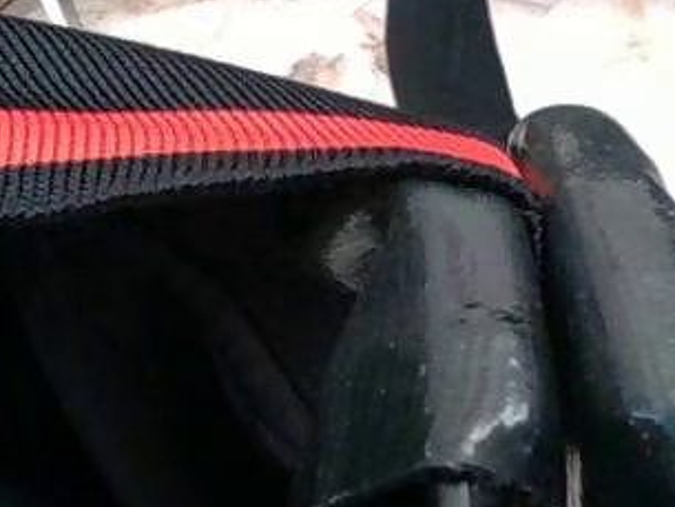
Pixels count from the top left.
camera-to-pixel (397, 191) distance: 3 in
camera-to-pixel (545, 122) distance: 3 in
pixel (180, 89) z-depth: 3 in
